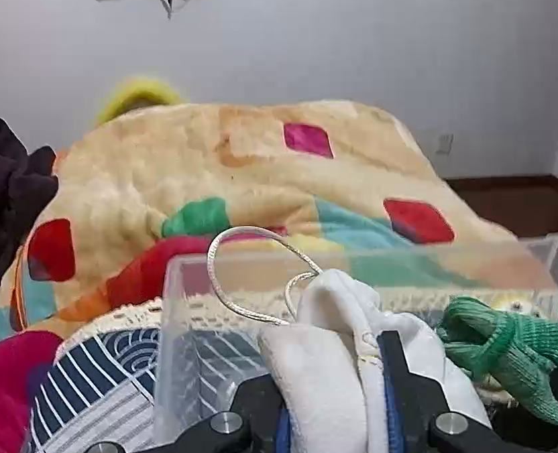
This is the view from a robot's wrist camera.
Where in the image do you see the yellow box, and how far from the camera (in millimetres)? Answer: yellow box not found
Is the spot at pixel (337, 125) nearer to the camera than the spot at pixel (210, 49), or the other way round? Answer: the spot at pixel (337, 125)
In this image, is the spot at pixel (377, 327) over 73 mm away from the camera? Answer: yes
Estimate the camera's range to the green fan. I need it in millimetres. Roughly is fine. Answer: can't see any green fan
Find a white pouch. Give the pixel, then the depth in millimetres. Answer: (341, 411), 86 mm
